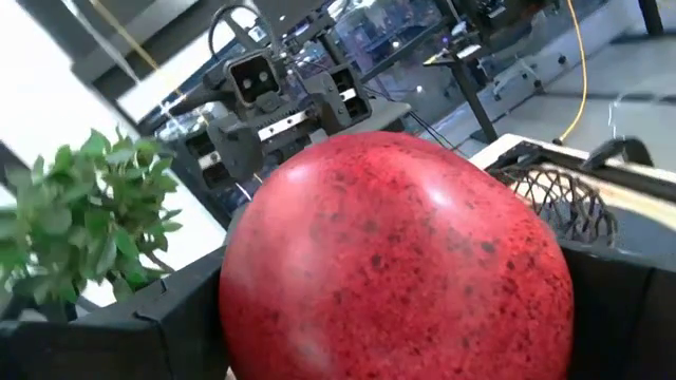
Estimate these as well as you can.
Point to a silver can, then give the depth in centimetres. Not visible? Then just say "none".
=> none
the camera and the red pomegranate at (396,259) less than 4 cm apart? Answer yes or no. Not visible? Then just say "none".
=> no
